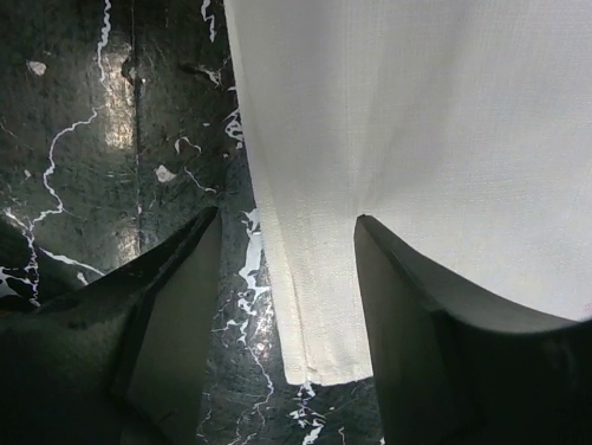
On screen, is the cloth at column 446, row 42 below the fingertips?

no

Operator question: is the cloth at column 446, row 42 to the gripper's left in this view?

no

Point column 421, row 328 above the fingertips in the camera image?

no

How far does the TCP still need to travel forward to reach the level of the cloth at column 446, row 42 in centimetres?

around 2.4 cm

